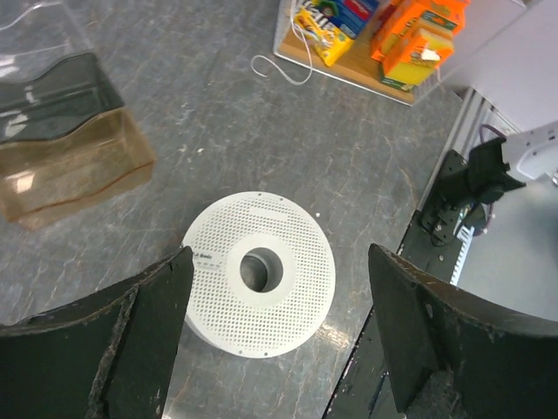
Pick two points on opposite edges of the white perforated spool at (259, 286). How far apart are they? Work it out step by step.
True span: about 19.8 cm
Opposite edges: (256, 192), (262, 357)
Span in the image = sqrt((262 - 256)^2 + (357 - 192)^2) = 165 px
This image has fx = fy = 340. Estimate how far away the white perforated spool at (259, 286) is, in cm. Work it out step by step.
Depth = focal length * true span / span in the image = 340 * 19.8 / 165 = 40.8 cm
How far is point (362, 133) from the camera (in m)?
0.63
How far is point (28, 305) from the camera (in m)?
0.38
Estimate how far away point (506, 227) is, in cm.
69.6
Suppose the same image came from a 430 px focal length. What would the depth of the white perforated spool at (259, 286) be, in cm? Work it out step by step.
Depth = focal length * true span / span in the image = 430 * 19.8 / 165 = 51.6 cm
